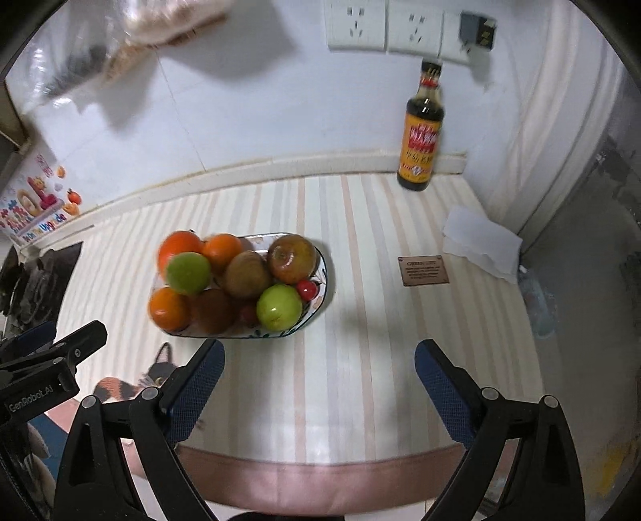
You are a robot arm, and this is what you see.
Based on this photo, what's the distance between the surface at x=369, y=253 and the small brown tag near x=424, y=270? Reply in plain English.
The distance of the surface at x=369, y=253 from the small brown tag near x=424, y=270 is about 86 millimeters.
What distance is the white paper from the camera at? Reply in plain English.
The camera sees the white paper at a depth of 332 millimeters.
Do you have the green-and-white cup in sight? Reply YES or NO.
NO.
